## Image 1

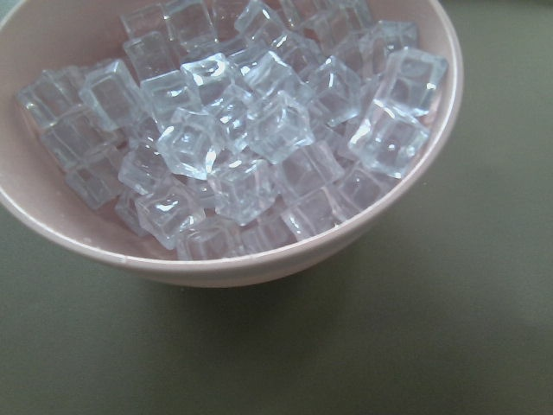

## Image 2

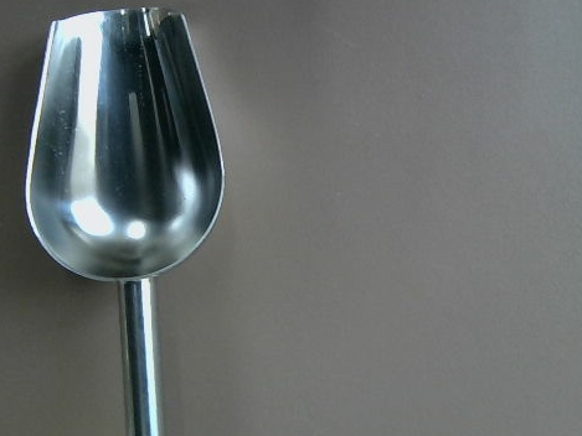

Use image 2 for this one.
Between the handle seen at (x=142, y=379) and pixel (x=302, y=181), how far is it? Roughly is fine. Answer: Roughly 0.13m.
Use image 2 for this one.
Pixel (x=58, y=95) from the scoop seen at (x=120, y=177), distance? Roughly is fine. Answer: 0.05m or so.
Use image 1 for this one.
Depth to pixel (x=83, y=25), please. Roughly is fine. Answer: I'd estimate 0.23m.
